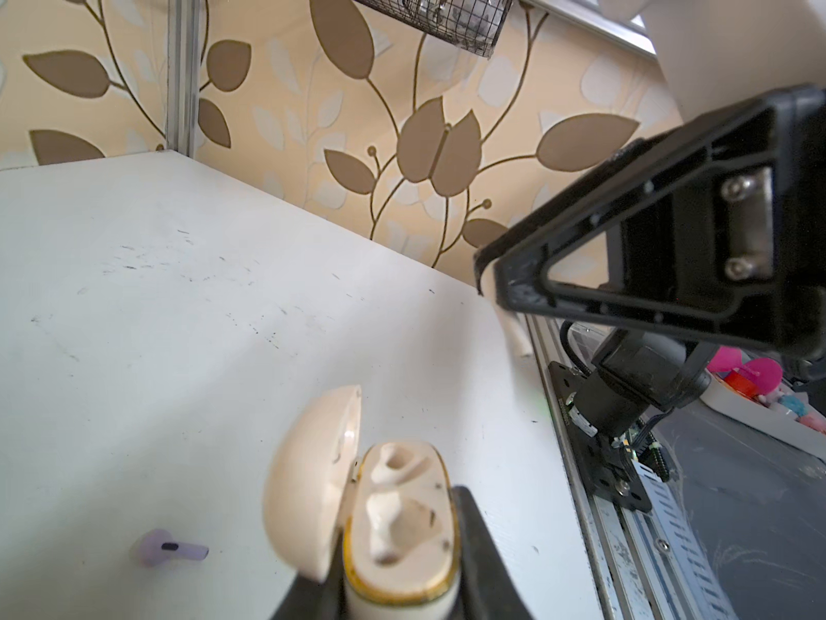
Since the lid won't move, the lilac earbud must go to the right in the image to meet it.
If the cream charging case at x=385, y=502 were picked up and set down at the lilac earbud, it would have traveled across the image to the left.
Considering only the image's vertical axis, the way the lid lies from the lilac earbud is up.
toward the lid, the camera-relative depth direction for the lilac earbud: closer
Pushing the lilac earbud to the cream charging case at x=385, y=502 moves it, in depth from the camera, closer
